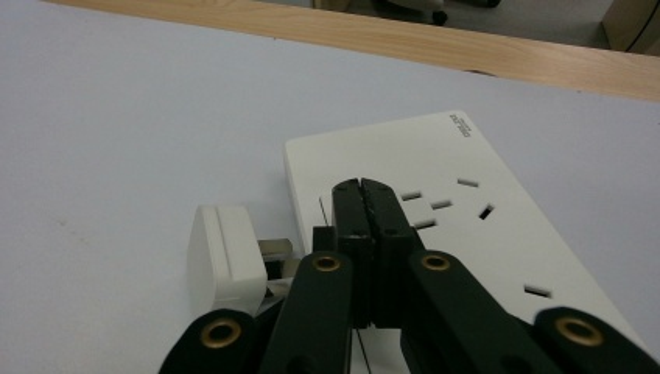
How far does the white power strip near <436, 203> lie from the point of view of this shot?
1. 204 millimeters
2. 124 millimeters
2
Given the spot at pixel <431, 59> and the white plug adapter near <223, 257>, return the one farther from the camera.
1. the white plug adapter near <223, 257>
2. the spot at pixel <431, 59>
2
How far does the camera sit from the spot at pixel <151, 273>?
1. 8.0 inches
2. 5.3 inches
2
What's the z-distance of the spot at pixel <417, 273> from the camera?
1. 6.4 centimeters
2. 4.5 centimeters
1
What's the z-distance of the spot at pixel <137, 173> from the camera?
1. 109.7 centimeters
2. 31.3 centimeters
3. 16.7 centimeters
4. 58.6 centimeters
3
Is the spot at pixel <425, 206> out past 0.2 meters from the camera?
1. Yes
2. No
2
